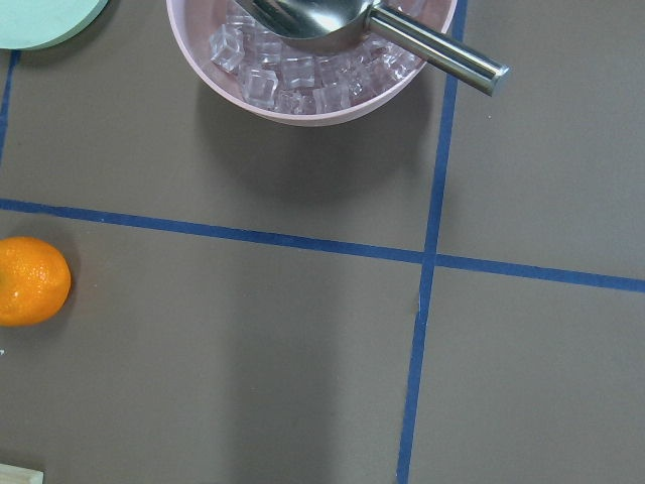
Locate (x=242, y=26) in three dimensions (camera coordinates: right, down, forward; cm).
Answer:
(-6.4, -16.8, 36.5)

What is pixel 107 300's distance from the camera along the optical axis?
0.412m

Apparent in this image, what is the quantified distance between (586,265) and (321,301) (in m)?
0.218

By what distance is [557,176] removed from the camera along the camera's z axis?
0.385 m

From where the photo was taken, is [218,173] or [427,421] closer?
[427,421]

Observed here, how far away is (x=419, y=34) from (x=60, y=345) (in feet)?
1.271

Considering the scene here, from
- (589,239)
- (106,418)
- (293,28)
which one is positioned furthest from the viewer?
(106,418)

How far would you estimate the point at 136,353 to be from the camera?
40.7cm

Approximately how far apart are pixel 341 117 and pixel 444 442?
0.270 meters

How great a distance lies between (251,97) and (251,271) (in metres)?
0.144

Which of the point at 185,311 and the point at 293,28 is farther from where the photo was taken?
the point at 185,311

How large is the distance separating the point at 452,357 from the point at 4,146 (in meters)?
0.444

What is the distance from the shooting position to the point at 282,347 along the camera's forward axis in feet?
1.299

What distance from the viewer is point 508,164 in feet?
1.275

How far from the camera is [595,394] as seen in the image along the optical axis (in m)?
0.372

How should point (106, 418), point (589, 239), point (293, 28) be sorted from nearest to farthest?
point (293, 28) → point (589, 239) → point (106, 418)

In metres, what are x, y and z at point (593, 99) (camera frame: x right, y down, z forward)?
(0.224, -0.117, 0.386)

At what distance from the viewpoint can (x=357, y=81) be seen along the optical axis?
13.71 inches

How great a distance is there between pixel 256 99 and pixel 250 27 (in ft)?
0.198

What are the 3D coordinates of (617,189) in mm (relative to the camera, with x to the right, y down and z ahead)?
(240, -42, 380)

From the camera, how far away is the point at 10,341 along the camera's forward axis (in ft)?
1.371

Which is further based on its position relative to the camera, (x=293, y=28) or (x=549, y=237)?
(x=549, y=237)

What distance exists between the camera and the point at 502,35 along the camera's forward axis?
0.396 metres
